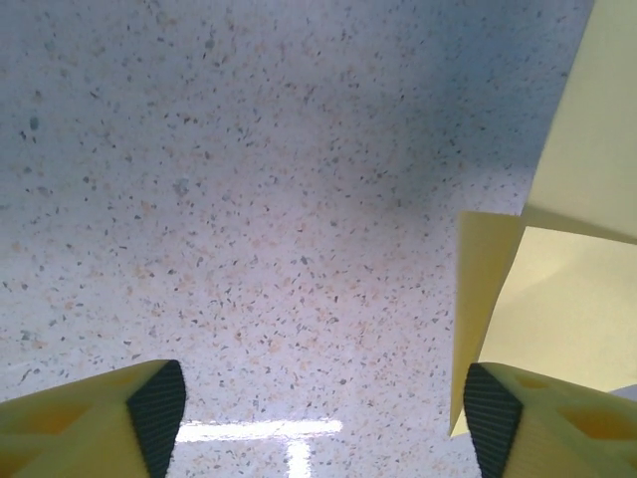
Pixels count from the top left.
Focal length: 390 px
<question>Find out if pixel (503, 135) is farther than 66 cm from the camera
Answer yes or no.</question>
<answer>no</answer>
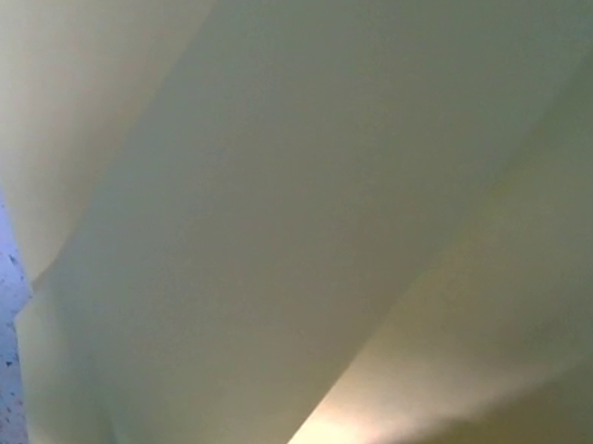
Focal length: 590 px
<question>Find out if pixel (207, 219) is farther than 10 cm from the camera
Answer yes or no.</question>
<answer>no</answer>
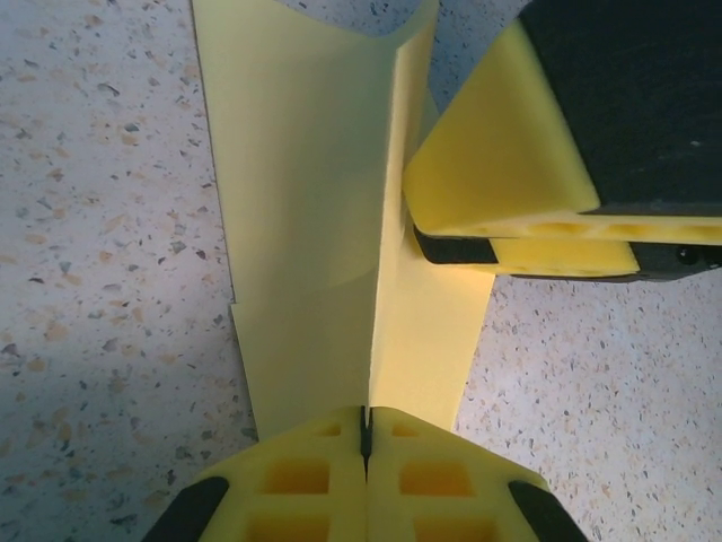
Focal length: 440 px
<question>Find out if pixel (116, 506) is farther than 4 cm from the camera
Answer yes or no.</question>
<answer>yes</answer>
